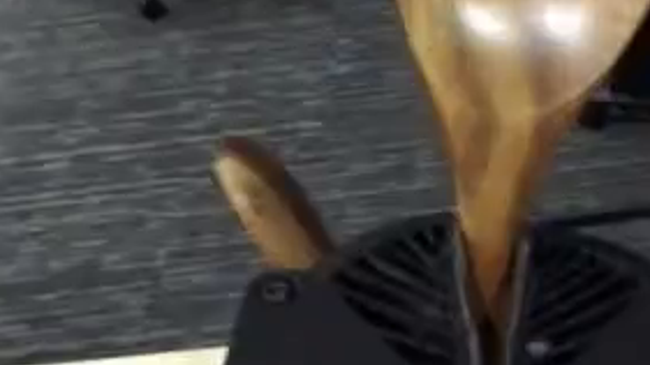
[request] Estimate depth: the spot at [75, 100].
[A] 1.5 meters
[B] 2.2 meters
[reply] B
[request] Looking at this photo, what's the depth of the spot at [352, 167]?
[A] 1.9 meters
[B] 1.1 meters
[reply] A
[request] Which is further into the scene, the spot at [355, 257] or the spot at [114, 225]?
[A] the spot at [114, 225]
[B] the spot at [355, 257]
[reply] A
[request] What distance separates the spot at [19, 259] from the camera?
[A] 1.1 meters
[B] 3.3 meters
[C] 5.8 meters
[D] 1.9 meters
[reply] D
